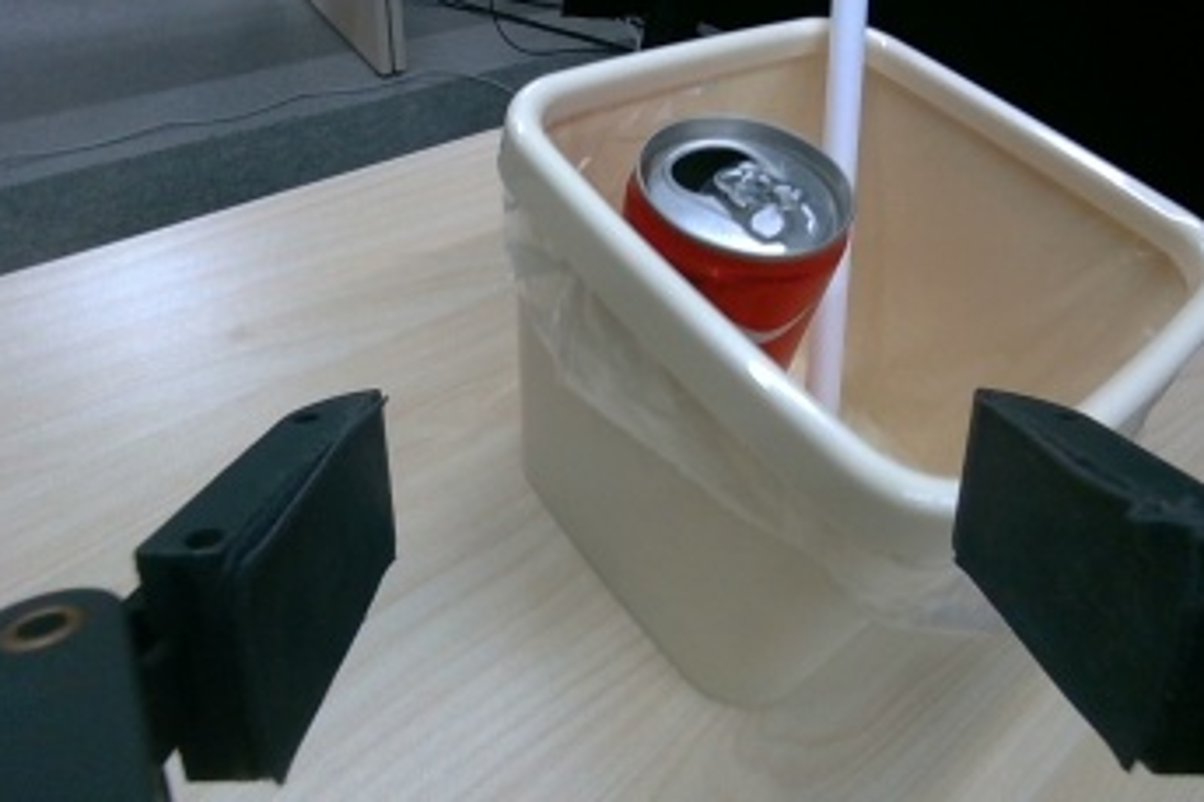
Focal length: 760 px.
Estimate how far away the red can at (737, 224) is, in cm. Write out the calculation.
True size ~ 5.3 cm
Edges: (632, 171), (832, 272)
Size in pixels = sqrt((832 - 632)**2 + (272 - 171)**2) = 224 px
Distance from the camera = focal length * true size / size in pixels = 760 * 5.3 / 224 = 18.0 cm
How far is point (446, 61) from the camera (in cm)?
173.5
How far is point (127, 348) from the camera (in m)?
0.318
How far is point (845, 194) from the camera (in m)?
0.185
